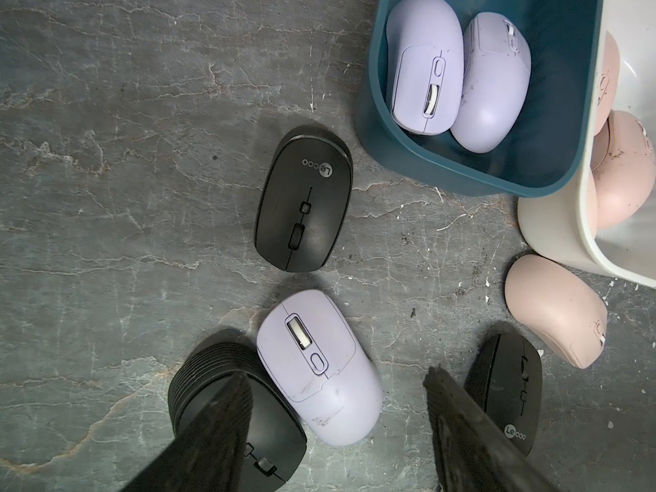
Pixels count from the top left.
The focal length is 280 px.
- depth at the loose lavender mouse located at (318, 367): 176 mm
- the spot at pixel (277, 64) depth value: 208 mm
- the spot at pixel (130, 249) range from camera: 187 mm
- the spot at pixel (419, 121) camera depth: 206 mm
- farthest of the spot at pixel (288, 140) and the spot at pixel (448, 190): the spot at pixel (448, 190)
